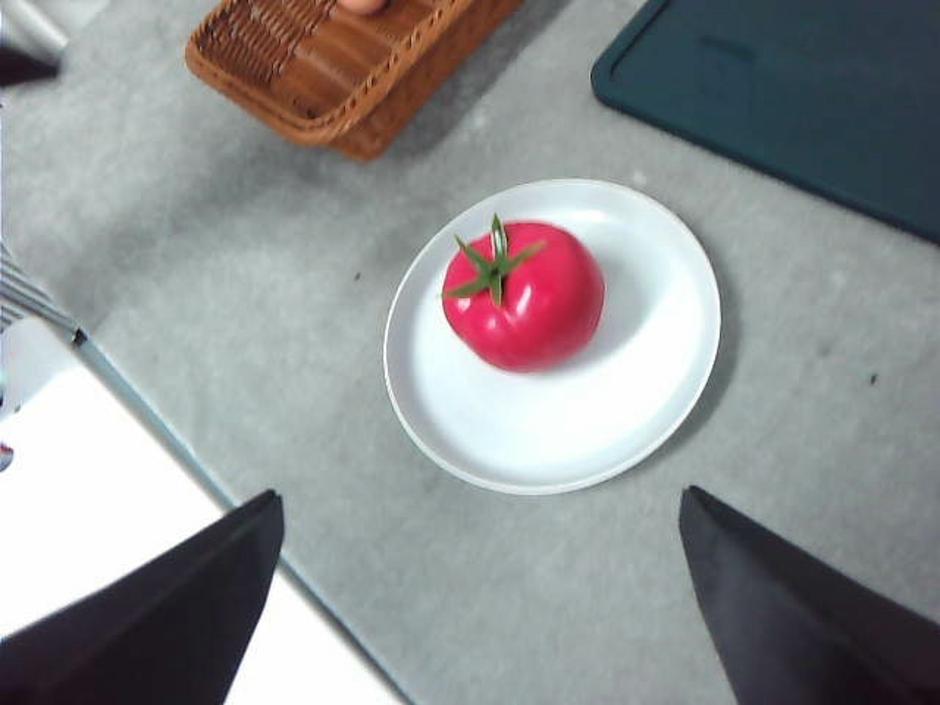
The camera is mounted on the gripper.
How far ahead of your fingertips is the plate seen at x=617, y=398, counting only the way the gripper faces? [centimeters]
~20.8 cm
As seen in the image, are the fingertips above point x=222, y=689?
yes
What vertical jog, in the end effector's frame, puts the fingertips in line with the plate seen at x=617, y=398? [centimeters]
down: 7.6 cm
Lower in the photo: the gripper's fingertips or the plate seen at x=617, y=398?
the gripper's fingertips
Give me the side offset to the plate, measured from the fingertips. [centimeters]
right: 7.0 cm
